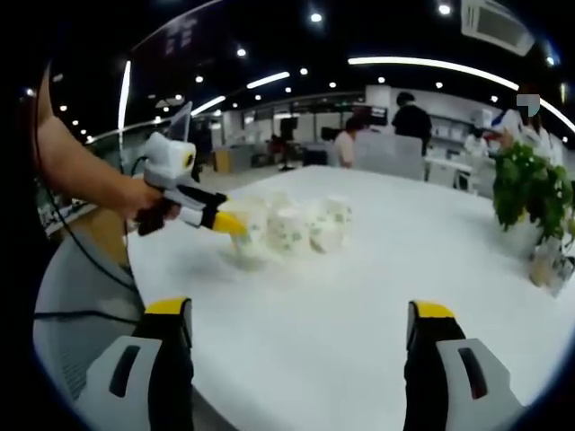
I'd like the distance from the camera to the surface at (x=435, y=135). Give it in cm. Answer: ~342.4cm
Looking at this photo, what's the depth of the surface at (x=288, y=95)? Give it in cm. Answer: ~478.9cm
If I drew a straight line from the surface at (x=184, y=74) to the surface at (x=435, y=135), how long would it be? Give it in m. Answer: ~6.104m
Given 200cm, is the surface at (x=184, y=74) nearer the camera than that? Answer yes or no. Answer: no
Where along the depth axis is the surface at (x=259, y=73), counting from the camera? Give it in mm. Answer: ~3702mm
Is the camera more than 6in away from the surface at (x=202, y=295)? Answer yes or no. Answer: yes
